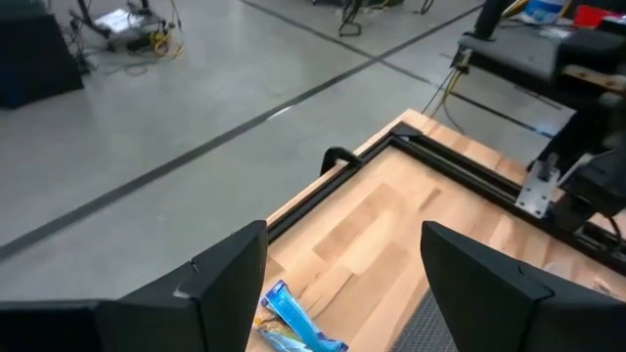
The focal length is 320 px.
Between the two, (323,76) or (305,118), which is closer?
(305,118)

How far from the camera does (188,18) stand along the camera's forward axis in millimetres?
3143

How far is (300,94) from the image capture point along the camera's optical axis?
2400mm

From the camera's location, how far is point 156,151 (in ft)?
5.987

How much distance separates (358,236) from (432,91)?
246.1 cm

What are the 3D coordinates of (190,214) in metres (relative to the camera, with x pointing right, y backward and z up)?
(-0.613, -1.542, -0.174)

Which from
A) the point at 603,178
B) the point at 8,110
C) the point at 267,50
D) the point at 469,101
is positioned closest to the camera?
the point at 603,178

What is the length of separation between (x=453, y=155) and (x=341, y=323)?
17.90 inches

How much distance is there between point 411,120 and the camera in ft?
2.606

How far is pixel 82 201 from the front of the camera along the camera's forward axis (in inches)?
60.24

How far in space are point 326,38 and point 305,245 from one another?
10.000 ft

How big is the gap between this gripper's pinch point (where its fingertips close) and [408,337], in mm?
393

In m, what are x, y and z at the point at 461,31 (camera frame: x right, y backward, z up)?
(1.744, -3.768, 1.766)

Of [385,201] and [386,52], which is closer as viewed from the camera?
[385,201]

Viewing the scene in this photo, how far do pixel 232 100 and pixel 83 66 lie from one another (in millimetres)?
1155

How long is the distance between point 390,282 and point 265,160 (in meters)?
1.452

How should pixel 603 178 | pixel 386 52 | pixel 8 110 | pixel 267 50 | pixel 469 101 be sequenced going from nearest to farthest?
pixel 603 178
pixel 8 110
pixel 469 101
pixel 267 50
pixel 386 52

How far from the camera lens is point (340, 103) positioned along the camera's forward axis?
2.371 m

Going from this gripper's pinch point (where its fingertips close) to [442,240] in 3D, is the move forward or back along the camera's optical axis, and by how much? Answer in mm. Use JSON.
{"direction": "back", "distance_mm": 20}

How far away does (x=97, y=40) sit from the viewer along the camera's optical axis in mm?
2663

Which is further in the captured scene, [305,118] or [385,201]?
[305,118]

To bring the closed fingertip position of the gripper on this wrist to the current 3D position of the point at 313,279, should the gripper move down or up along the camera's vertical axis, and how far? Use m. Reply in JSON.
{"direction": "down", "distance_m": 0.131}

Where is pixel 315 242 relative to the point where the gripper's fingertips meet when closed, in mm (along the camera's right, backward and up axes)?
(-11, -409, -86)

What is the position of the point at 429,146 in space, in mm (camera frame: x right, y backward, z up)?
(261, -723, 75)

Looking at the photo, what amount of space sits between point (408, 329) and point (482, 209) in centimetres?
30.5

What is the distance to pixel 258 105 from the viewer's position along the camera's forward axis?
7.349 feet

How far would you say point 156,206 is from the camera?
1.555m
